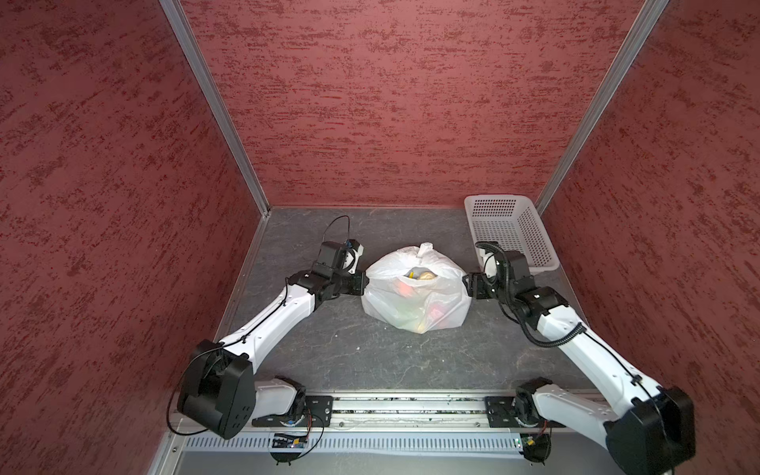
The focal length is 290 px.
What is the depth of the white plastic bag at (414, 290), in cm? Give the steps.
Endpoints: (403, 248), (426, 332)
Real size: about 26.5 cm
Apparent size = sqrt((426 - 403)^2 + (332 - 248)^2) = 87 px
Distance from the camera = focal length * real size / apparent size = 290 * 26.5 / 87 = 88.3 cm
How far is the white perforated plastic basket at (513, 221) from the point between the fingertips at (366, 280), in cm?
69.4
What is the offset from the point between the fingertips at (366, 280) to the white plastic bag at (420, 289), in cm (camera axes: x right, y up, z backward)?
16.9, -4.0, -7.5
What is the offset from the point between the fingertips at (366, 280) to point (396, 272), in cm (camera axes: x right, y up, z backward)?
9.0, 2.4, -1.0
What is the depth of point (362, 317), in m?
0.93
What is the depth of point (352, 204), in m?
1.29
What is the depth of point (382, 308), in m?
0.84
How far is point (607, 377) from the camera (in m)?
0.44
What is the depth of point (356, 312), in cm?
93.8
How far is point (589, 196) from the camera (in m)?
0.98
